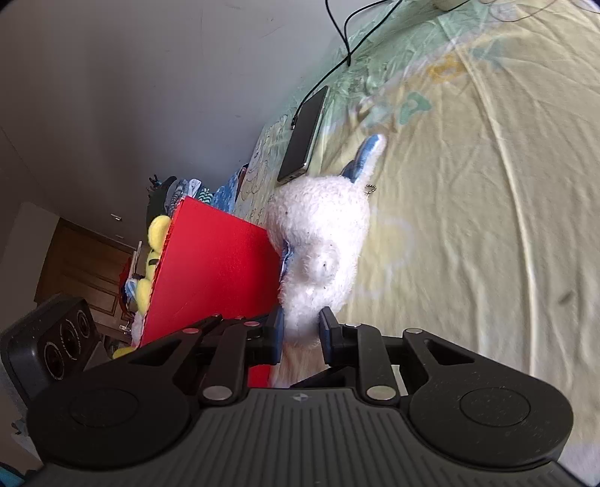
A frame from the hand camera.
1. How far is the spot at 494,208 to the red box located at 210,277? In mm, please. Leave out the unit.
230
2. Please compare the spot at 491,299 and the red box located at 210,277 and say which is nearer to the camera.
spot at 491,299
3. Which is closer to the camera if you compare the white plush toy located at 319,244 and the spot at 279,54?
white plush toy located at 319,244
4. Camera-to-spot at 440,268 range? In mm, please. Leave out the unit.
148
